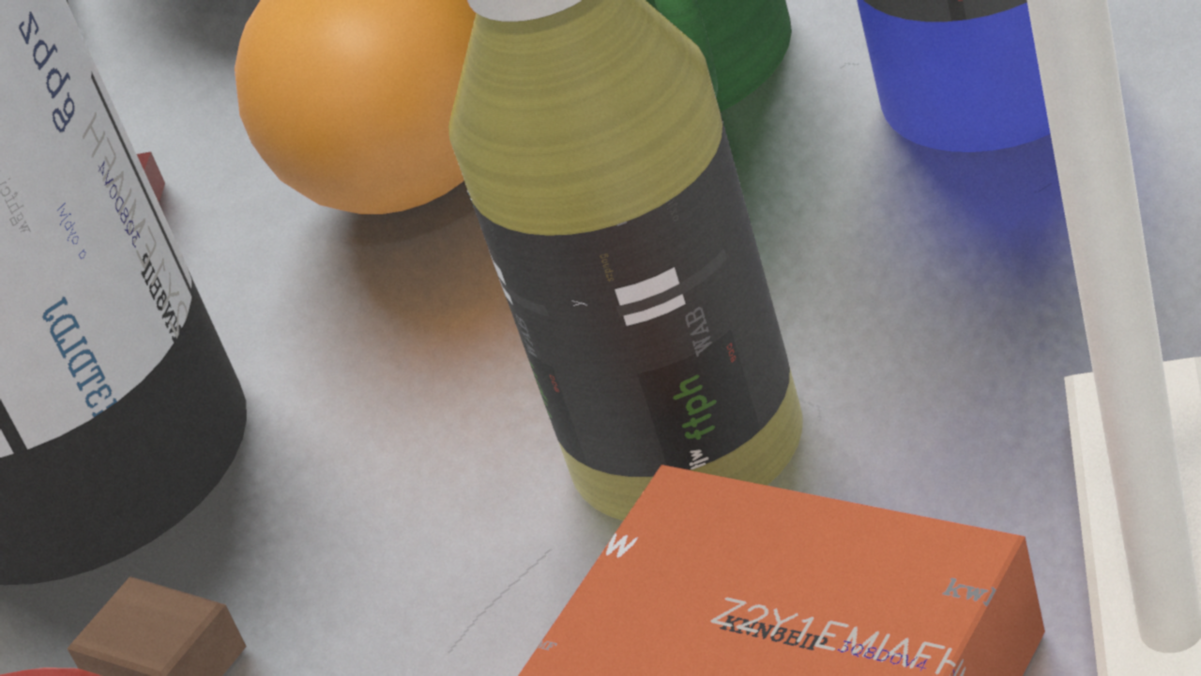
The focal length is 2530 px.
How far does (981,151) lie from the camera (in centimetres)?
64.2

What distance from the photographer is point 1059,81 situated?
0.404 metres

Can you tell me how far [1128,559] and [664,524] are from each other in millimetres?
98

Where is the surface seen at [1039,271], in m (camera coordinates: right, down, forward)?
(0.104, -0.016, 0.601)

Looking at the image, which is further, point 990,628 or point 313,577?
point 313,577

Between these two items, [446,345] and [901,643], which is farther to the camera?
[446,345]

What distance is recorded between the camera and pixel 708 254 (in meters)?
0.529

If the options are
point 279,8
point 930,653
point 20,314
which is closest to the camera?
point 930,653

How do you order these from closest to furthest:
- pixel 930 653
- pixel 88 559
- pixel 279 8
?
pixel 930 653 < pixel 88 559 < pixel 279 8

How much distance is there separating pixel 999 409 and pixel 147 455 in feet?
0.653

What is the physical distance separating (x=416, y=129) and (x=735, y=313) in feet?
0.459

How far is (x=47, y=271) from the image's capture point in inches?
22.11

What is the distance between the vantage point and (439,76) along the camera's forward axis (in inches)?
25.50

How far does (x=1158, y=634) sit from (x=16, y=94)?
10.34 inches

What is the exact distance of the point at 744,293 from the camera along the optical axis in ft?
1.781

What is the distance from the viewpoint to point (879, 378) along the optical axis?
0.586m

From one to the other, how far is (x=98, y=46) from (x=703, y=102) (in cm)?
34.0

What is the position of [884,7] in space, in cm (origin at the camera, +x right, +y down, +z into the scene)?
(7.0, -8.2, 62.7)

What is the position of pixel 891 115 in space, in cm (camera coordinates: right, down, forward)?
(7.5, -5.8, 65.6)

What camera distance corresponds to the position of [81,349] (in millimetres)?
575

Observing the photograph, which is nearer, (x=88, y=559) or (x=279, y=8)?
(x=88, y=559)

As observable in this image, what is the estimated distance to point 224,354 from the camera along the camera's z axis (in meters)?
0.631

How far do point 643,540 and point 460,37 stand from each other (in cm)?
18.2
